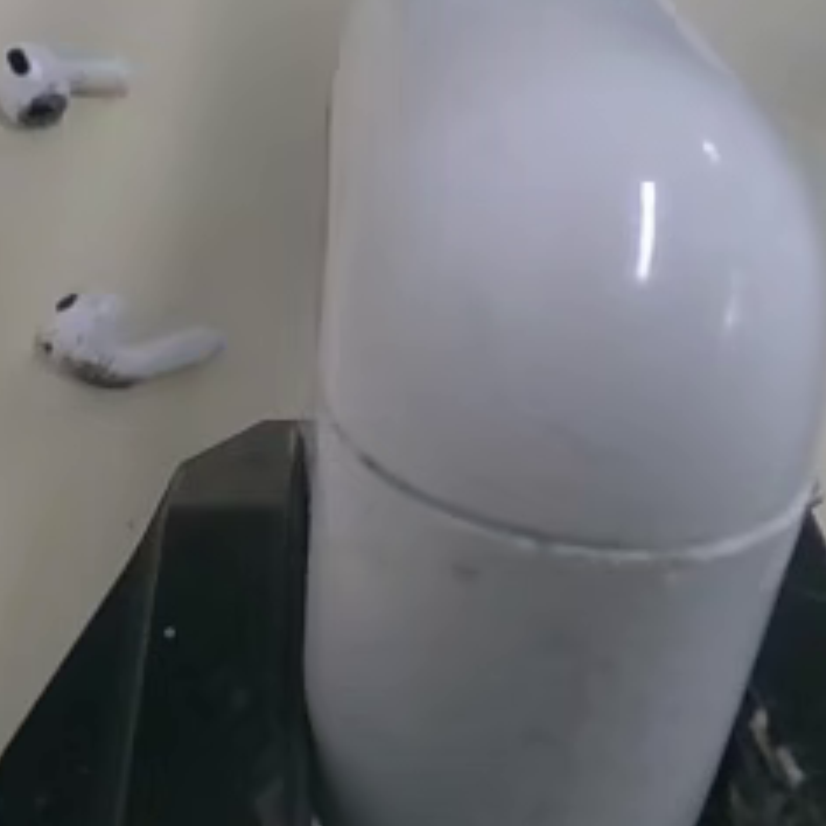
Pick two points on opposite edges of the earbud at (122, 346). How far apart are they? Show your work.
Physical size: about 2.4 cm
Edges: (49, 322), (185, 368)
Size in the image = sqrt((185 - 49)^2 + (368 - 322)^2) = 144 px
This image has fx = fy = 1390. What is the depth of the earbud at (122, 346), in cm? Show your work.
Depth = focal length * physical size / size in the image = 1390 * 2.4 / 144 = 23.2 cm
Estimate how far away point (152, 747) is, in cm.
6.2
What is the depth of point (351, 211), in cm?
6.4
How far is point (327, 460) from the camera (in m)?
0.064
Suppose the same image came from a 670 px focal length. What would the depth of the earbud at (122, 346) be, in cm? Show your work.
Depth = focal length * physical size / size in the image = 670 * 2.4 / 144 = 11.2 cm
